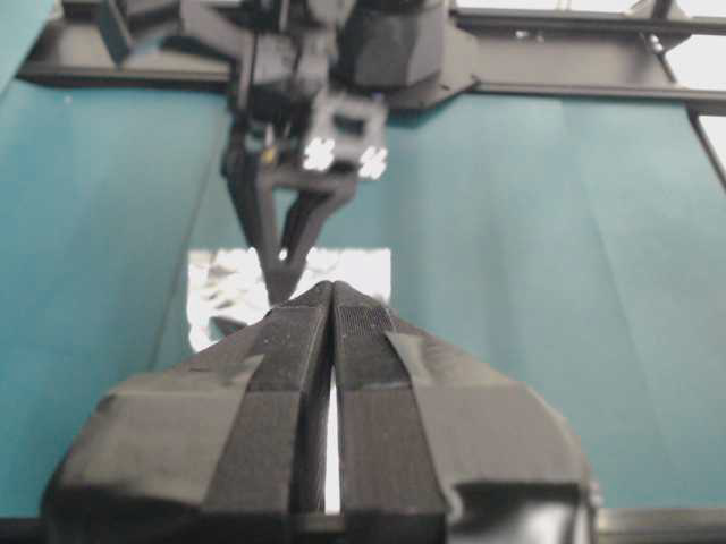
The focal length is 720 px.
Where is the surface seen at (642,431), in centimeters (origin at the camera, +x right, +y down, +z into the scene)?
(18.5, 10.4, 45.4)

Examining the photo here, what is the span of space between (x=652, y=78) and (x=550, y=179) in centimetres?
23.9

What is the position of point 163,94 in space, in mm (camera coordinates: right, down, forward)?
(-188, -175, 732)

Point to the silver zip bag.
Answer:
(227, 290)

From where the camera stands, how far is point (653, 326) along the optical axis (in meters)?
0.518

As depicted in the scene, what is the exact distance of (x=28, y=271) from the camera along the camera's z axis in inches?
21.43

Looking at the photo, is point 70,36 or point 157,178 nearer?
point 157,178

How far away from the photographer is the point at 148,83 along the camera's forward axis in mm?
741

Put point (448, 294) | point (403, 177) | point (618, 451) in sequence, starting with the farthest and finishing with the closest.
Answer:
1. point (403, 177)
2. point (448, 294)
3. point (618, 451)

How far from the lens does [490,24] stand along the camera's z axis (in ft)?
2.813

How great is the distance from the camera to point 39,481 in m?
0.420

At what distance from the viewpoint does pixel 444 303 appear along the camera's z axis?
530 millimetres

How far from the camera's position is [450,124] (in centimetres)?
70.2

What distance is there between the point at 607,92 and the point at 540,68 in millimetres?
82

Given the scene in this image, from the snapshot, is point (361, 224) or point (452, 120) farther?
point (452, 120)

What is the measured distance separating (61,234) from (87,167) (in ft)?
0.297

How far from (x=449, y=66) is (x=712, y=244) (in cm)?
32.0

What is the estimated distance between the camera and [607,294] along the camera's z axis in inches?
21.26
